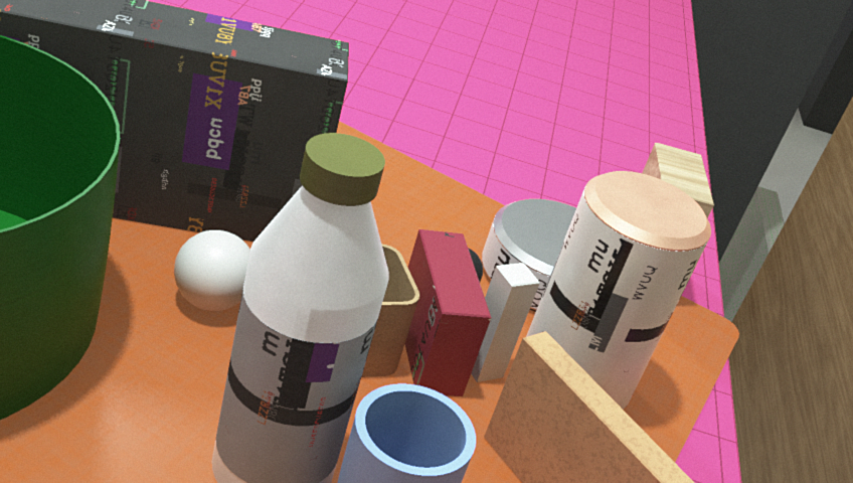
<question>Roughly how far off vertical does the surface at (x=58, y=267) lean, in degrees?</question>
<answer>1</answer>
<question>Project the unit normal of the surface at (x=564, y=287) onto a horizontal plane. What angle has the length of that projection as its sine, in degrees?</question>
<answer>90</answer>
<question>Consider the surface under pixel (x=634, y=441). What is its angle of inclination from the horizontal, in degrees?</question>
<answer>0</answer>
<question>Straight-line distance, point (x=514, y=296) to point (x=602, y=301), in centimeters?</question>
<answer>4.5</answer>
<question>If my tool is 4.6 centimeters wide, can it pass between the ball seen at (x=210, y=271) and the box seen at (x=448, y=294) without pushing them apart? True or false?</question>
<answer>True.</answer>
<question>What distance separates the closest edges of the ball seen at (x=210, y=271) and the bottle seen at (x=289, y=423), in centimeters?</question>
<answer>6.9</answer>
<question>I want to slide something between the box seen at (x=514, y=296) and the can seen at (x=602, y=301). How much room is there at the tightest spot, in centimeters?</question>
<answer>1.0</answer>
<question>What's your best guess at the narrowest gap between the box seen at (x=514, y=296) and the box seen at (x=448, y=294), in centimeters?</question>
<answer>0.5</answer>
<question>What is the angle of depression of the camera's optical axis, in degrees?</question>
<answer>33</answer>
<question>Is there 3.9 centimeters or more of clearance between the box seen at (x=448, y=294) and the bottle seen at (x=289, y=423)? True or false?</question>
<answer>True.</answer>
